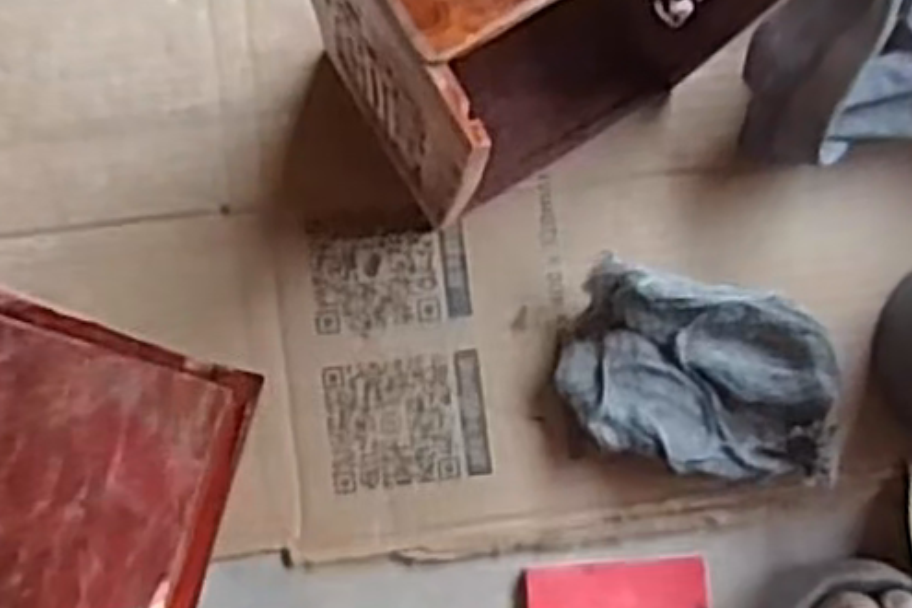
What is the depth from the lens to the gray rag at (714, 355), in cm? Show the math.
Edge pixels: (558, 348), (838, 413)
Actual span across the line of sight: about 11.7 cm
Span in the image = sqrt((838 - 558)^2 + (413 - 348)^2) = 287 px
Focal length: about 1260 px
Distance from the camera = focal length * actual span / span in the image = 1260 * 11.7 / 287 = 51.4 cm
